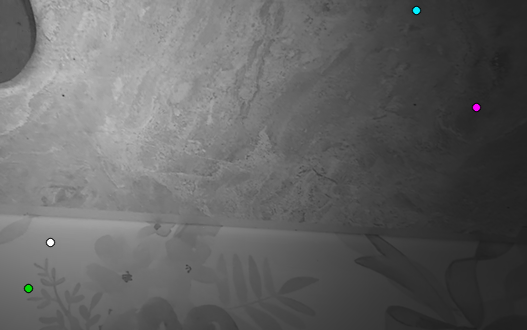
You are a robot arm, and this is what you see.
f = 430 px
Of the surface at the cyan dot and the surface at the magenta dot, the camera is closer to the surface at the cyan dot.
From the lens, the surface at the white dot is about 466 mm away.
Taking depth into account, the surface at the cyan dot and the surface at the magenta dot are 99 mm apart.
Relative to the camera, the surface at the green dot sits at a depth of 424 mm.
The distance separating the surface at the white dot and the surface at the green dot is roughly 59 mm.
